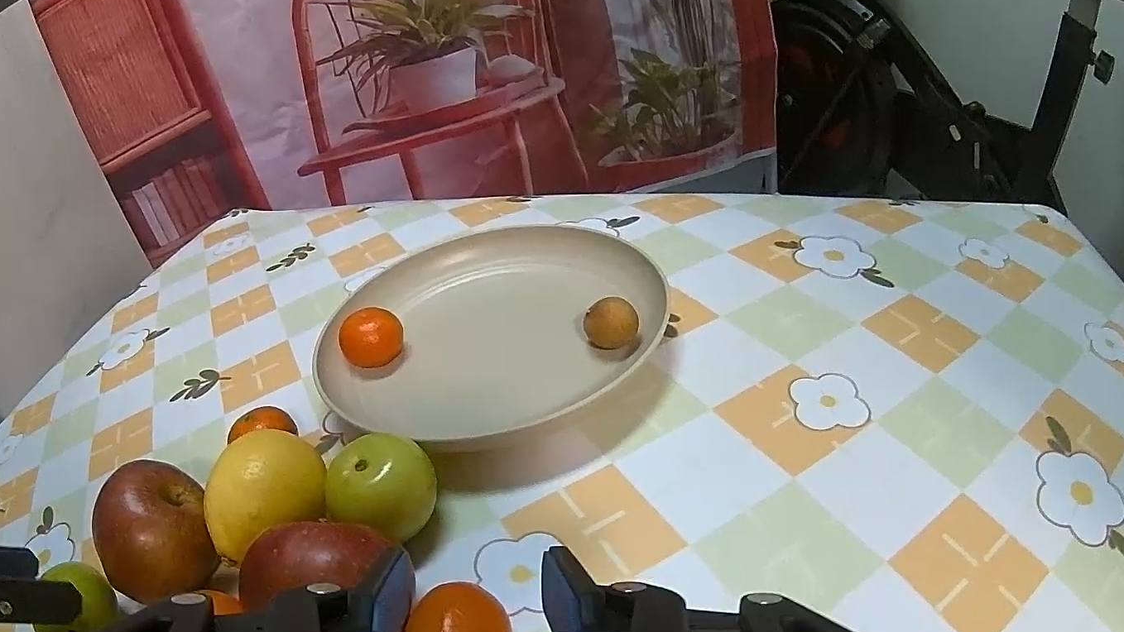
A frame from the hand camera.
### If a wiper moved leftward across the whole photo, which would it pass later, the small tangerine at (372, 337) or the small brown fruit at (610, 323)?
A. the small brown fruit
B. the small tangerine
B. the small tangerine

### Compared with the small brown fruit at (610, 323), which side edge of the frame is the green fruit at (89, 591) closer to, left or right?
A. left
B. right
A. left

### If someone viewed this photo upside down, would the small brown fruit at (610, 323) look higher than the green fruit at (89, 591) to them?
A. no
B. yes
A. no

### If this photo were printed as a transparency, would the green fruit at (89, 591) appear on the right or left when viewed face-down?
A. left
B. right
B. right

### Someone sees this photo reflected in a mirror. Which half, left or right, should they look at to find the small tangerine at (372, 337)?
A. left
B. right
B. right

